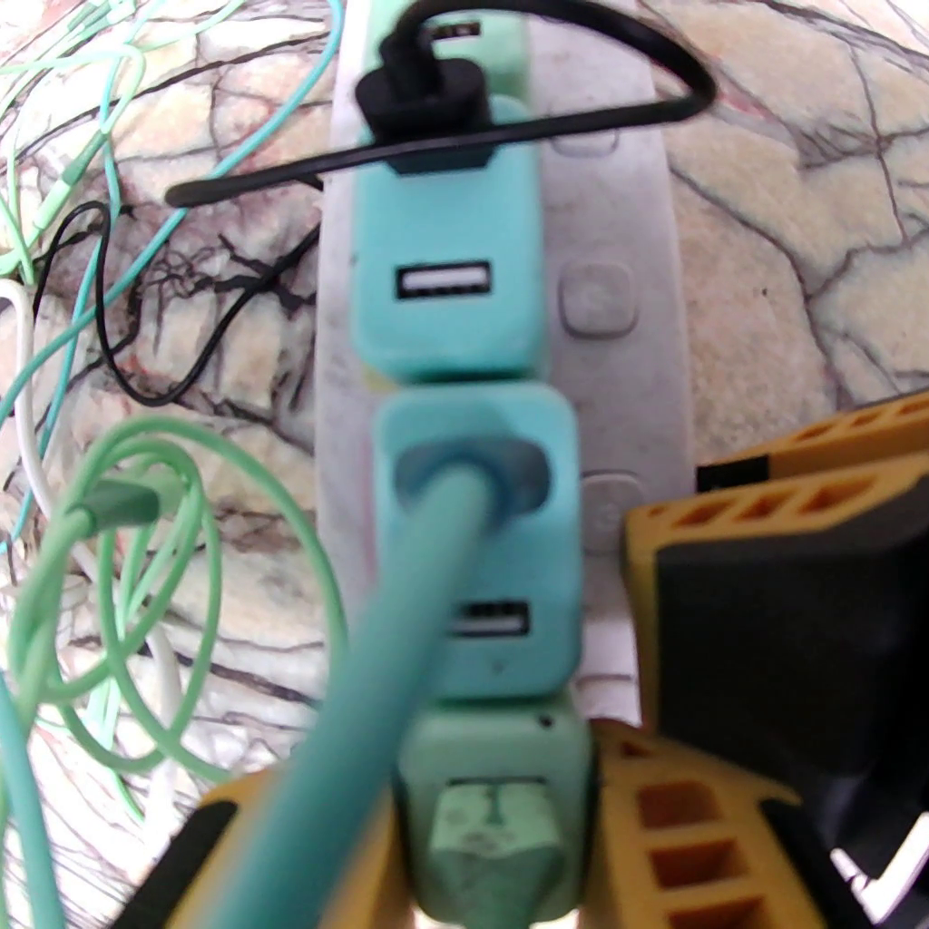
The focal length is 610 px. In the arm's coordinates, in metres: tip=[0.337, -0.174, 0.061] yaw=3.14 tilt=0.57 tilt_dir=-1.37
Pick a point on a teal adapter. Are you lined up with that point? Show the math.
Teal adapter: at (446, 298)
Spot straight below the gripper: (466, 726)
Offset right in the image ≈ 0.001 m
Offset up in the image ≈ 0.063 m
Image right, in the arm's axes = (cos(yaw), sin(yaw)) = (cos(3.14), sin(3.14)) = (-1.000, 0.002)
Image up, in the arm's axes = (-sin(yaw), cos(yaw)) = (-0.002, -1.000)
Move = offset right × image right + offset up × image up = 0.001 × (-1.000, 0.002) + 0.063 × (-0.002, -1.000) = (-0.001, -0.063) m
Goal = tip + move = (0.337, -0.174) + (-0.001, -0.063) = (0.336, -0.237) m
Distance to move = √((-0.001)² + (-0.063)²) = 0.063 m
Lined up (within 0.02 m)? 0.063 ≥ 0.02, so no
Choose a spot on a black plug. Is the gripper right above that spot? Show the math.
Black plug: at (418, 94)
Spot straight below the gripper: (466, 726)
Offset right in the image ≈ 0.000 m
Offset up in the image ≈ 0.083 m
Image right, in the arm's axes = (cos(yaw), sin(yaw)) = (cos(3.14), sin(3.14)) = (-1.000, 0.002)
Image up, in the arm's axes = (-sin(yaw), cos(yaw)) = (-0.002, -1.000)
Move = offset right × image right + offset up × image up = 0.000 × (-1.000, 0.002) + 0.083 × (-0.002, -1.000) = (0.000, -0.083) m
Goal = tip + move = (0.337, -0.174) + (0.000, -0.083) = (0.337, -0.257) m
Distance to move = √(0.000² + (-0.083)²) = 0.083 m
Lined up (within 0.02 m)? 0.083 ≥ 0.02, so no
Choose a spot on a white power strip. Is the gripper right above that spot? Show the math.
White power strip: at (616, 311)
Spot straight below the gripper: (466, 726)
Offset right in the image ≈ 0.028 m
Offset up in the image ≈ 0.075 m
Image right, in the arm's axes = (cos(yaw), sin(yaw)) = (cos(3.14), sin(3.14)) = (-1.000, 0.002)
Image up, in the arm's axes = (-sin(yaw), cos(yaw)) = (-0.002, -1.000)
Move = offset right × image right + offset up × image up = 0.028 × (-1.000, 0.002) + 0.075 × (-0.002, -1.000) = (-0.028, -0.075) m
Goal = tip + move = (0.337, -0.174) + (-0.028, -0.075) = (0.309, -0.249) m
Distance to move = √((-0.028)² + (-0.075)²) = 0.080 m
Lined up (within 0.02 m)? 0.080 ≥ 0.02, so no
